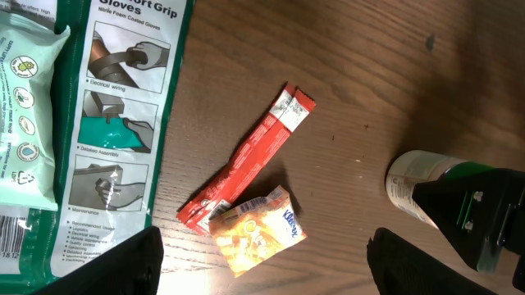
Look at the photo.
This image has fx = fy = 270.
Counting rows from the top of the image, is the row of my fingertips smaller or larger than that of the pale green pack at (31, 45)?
larger
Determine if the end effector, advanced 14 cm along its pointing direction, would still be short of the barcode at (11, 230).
nope
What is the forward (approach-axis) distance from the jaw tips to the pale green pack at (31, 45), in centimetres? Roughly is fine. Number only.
10
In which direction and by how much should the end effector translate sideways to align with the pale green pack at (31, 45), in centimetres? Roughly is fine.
left 14
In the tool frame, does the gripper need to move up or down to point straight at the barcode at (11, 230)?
down
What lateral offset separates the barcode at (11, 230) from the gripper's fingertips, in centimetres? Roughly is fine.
left 18
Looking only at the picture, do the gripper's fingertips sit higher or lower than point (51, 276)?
higher
